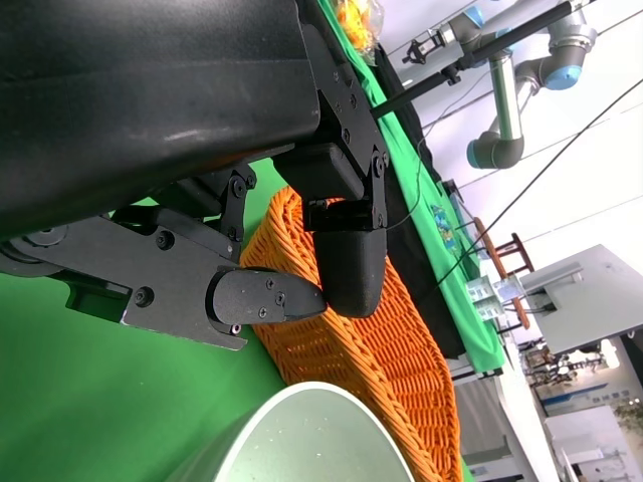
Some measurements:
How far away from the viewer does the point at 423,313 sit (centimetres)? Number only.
93
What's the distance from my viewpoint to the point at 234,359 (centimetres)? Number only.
28
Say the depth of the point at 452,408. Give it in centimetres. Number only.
43
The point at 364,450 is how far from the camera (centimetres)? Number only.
25
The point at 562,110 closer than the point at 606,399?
yes
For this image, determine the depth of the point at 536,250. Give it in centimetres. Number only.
177
